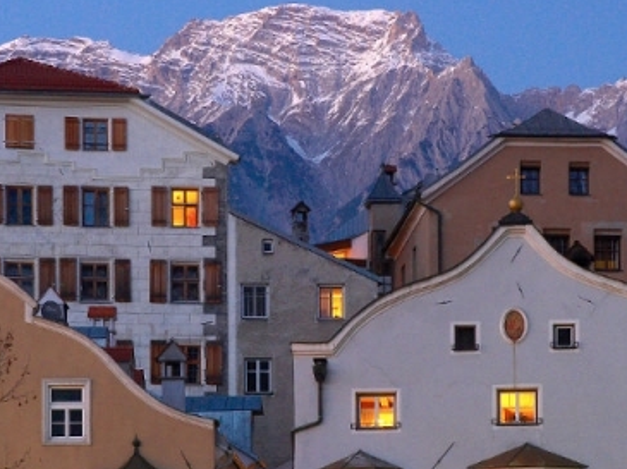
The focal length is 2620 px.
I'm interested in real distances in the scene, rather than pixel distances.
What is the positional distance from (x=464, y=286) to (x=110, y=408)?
10.7m

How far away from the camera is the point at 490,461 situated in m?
73.8

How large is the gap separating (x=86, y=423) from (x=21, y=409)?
188 centimetres

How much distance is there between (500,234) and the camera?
7535cm

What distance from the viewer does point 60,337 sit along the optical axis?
7399 centimetres

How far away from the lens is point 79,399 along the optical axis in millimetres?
73845

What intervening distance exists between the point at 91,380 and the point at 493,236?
1225 centimetres

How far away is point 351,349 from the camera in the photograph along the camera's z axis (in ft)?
247

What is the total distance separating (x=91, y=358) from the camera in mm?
74099

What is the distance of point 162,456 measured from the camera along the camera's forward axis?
7354cm

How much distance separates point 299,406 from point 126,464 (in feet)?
17.7

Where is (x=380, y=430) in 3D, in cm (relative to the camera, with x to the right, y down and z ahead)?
(191, 559, 7468)

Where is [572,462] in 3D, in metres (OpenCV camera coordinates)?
(7.32, 6.44, 73.64)

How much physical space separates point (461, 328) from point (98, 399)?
34.7 ft

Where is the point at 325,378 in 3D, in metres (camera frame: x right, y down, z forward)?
(0.34, 4.12, 74.66)

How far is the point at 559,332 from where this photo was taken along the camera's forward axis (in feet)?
246

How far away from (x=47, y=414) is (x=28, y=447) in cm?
106

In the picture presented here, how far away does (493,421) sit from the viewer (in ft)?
245
